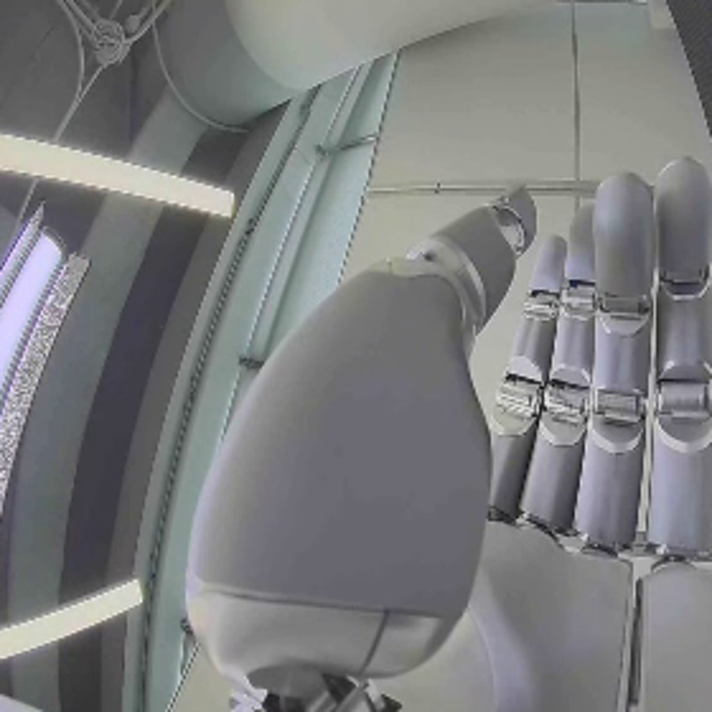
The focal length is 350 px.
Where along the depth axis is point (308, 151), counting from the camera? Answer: 202.5 cm
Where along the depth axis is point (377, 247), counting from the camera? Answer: 137.8 cm
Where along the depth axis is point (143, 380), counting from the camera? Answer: 163.9 cm
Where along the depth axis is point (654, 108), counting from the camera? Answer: 77.4 cm
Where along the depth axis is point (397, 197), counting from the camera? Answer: 138.2 cm
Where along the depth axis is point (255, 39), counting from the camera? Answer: 145.7 cm
